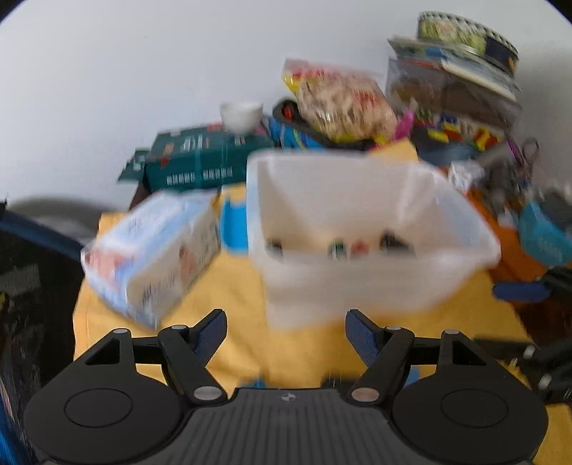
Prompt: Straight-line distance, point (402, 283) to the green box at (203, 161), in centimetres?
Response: 41.4 centimetres

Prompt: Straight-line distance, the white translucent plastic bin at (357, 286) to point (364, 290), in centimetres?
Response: 1.6 centimetres

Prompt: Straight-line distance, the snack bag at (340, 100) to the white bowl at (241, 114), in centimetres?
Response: 21.1 centimetres

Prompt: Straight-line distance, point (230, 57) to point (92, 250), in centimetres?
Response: 53.4 centimetres

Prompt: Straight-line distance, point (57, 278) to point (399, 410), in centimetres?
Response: 77.5 centimetres

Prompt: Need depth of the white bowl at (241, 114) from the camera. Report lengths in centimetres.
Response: 48.0 centimetres

